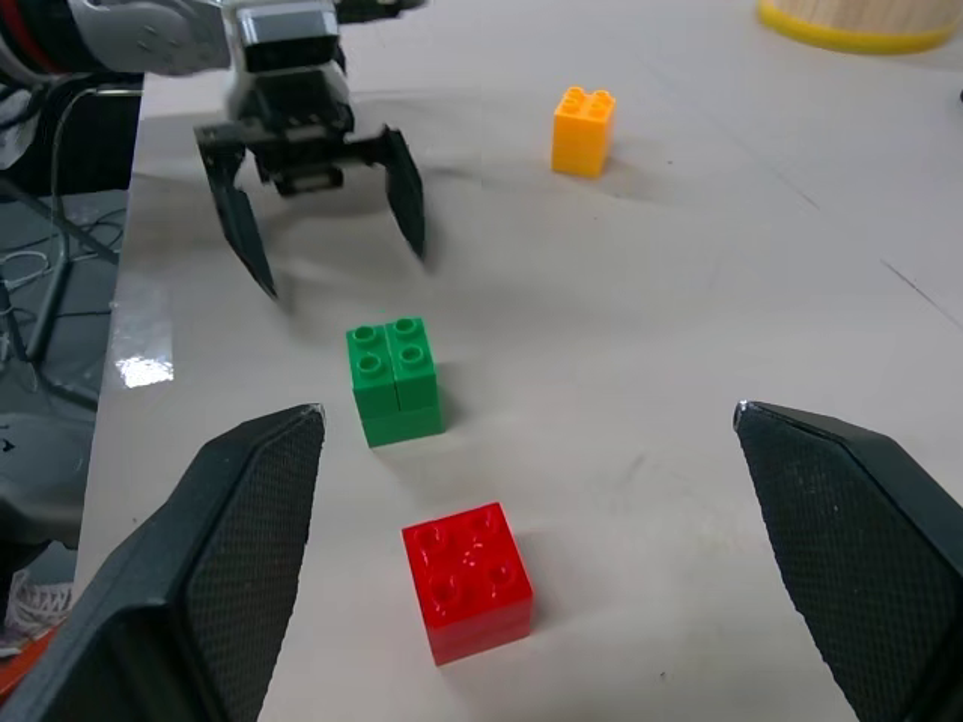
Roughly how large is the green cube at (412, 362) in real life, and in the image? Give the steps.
Actual size ≈ 3.5 cm
Endpoints: (405, 317), (420, 408)
Size in the image = √((420 - 405)² + (408 - 317)²) = 92 px
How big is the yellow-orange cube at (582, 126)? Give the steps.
Actual size ≈ 4.7 cm
Endpoints: (576, 174), (587, 93)
Size in the image = √((587 - 576)² + (174 - 93)²) = 82 px
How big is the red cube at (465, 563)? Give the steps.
Actual size ≈ 4.1 cm
Endpoints: (452, 516), (489, 646)
Size in the image = √((489 - 452)² + (646 - 516)²) = 135 px
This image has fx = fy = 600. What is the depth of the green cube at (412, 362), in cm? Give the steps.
Distance = focal length × actual size / size in the image = 600 × 3.5 / 92 = 22.8 cm
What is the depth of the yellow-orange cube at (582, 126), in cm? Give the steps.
Distance = focal length × actual size / size in the image = 600 × 4.7 / 82 = 34.4 cm
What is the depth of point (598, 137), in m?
0.342
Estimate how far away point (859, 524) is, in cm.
7.0
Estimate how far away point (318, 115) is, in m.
0.287
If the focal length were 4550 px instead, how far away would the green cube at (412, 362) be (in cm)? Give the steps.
Distance = focal length × actual size / size in the image = 4550 × 3.5 / 92 = 173.1 cm
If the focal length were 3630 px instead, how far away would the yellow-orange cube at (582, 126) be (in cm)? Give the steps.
Distance = focal length × actual size / size in the image = 3630 × 4.7 / 82 = 208.1 cm
